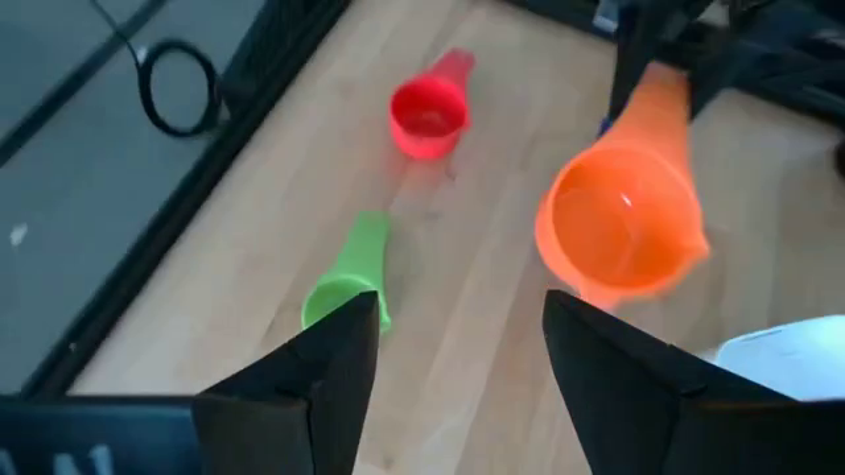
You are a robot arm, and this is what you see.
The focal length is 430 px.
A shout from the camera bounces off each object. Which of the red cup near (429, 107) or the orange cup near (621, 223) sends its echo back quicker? The orange cup
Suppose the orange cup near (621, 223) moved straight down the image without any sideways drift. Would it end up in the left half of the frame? No
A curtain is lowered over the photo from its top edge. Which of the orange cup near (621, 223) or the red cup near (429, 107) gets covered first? The red cup
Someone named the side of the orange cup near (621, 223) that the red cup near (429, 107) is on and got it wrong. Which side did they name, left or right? Right
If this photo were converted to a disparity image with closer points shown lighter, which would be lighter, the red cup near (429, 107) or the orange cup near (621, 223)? The orange cup
